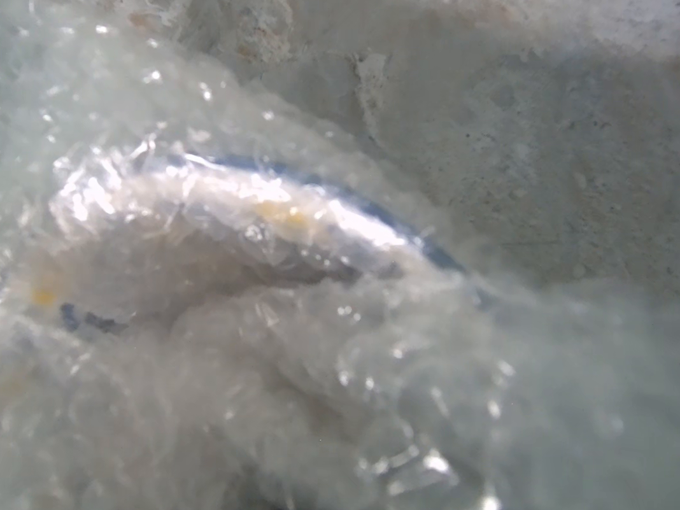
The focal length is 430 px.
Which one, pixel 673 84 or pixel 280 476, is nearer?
pixel 280 476

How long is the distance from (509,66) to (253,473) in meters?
0.106

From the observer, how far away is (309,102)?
0.124m

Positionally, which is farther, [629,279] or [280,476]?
[629,279]

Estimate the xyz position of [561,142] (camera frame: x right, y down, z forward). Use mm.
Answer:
(52, -26, 114)

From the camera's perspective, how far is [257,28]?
0.126 meters

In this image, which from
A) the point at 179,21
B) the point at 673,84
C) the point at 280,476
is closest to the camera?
the point at 280,476

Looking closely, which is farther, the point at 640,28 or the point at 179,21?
the point at 179,21

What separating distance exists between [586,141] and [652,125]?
1.3cm

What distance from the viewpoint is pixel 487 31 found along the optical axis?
0.115 meters

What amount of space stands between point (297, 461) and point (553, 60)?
0.343 feet

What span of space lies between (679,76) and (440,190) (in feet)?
0.179

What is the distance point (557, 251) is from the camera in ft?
0.378

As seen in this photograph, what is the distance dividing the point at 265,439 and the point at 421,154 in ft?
0.253

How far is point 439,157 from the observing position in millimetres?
119

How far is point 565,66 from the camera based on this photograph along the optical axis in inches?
4.43

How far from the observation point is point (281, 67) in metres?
0.125

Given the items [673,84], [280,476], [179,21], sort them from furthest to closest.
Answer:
1. [179,21]
2. [673,84]
3. [280,476]

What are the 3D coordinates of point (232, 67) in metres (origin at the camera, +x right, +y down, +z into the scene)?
(-0.034, -0.055, 0.128)

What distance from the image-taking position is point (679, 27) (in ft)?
0.355

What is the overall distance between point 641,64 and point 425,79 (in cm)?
4.7

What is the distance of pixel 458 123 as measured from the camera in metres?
0.118

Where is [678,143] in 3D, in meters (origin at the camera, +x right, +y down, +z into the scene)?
(0.074, -0.024, 0.109)
